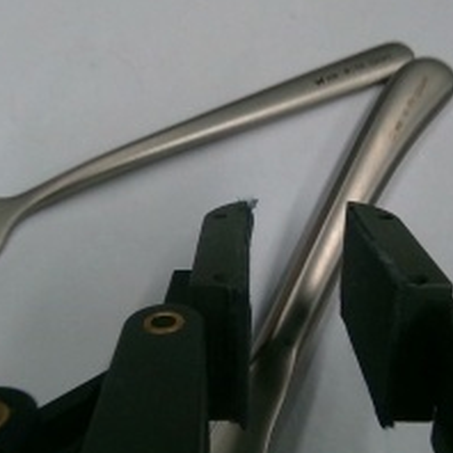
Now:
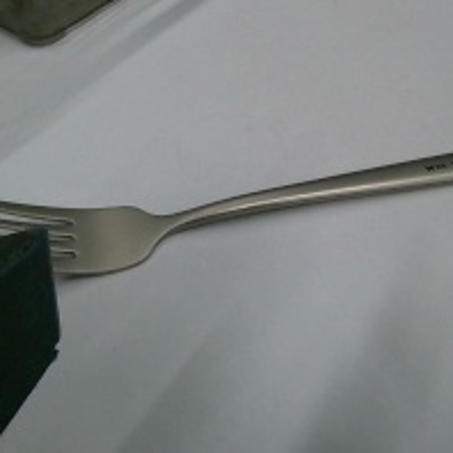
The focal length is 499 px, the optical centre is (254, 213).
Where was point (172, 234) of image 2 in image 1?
[27, 216]
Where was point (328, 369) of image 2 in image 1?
hidden
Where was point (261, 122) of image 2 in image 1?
[110, 54]
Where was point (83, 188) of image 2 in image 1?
out of view
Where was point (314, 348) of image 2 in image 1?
hidden
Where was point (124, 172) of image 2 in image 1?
out of view
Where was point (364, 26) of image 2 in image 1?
out of view
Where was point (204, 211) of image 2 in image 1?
[59, 179]
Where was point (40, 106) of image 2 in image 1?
out of view
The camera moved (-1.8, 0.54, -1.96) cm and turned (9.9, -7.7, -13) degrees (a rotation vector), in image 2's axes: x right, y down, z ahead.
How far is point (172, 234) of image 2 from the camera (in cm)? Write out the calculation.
In image 1: (27, 216)
Lens distortion: small
With the camera's turn undone = (27, 216) rotated by (-9.9, 7.7, 13) degrees = (97, 258)
Parallax in x = 97 - 172 = -75 px
Pixels from centre = 97 - 254 = -157 px
Depth = (focal length * move right - pixels from centre * move ahead) / parallax = (499 * (-1.8) - (-157) * (-1.96)) / (-75) = (-898.2 - 307.72) / (-75) = -1205.92 / (-75) = 16.1 cm
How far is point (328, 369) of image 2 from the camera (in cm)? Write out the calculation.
In image 1: hidden, so can't triangulate
Depth by eye ≈ 13.7 cm
